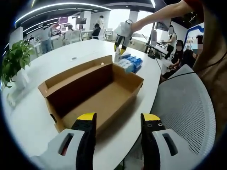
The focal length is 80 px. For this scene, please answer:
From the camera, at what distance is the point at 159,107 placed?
24.4 centimetres

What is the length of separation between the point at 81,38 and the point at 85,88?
9.611ft

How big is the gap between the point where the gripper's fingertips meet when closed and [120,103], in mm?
151

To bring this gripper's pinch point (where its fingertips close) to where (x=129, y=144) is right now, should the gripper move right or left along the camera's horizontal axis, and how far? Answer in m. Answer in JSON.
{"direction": "right", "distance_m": 0.041}

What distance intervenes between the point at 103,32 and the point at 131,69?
304.2 centimetres

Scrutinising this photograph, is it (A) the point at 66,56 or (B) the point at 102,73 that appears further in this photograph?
(A) the point at 66,56

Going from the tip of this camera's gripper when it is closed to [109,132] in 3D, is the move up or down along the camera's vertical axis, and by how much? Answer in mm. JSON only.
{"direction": "down", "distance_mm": 100}

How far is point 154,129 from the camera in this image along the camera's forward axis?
0.066 m

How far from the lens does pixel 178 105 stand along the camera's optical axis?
15.7 cm

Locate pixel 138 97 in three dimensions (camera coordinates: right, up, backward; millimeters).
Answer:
(92, -65, -308)

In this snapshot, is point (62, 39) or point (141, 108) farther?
point (62, 39)

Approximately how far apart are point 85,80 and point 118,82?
0.152m

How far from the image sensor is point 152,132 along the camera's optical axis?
6.1 centimetres

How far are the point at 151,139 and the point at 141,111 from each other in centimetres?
22.2

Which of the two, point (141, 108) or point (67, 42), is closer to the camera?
point (141, 108)

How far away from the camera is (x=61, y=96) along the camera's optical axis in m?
0.181

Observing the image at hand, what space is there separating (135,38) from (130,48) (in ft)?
5.524

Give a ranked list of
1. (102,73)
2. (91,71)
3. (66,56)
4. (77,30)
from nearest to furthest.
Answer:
(91,71)
(102,73)
(66,56)
(77,30)

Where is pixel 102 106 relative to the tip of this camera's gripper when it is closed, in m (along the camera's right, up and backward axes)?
(-0.047, -0.035, -0.124)

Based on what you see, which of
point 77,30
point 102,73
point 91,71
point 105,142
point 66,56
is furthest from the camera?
point 77,30

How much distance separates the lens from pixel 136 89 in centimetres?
22.1

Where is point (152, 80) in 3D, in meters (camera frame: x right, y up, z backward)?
(0.215, 0.007, -0.416)

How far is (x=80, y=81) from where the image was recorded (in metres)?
0.223

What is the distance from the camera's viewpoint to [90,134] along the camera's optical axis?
0.206ft

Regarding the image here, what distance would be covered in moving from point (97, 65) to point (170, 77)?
39.0 cm

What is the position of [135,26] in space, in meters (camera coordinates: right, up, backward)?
(0.101, 0.290, -0.302)

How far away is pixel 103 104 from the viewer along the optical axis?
25.6cm
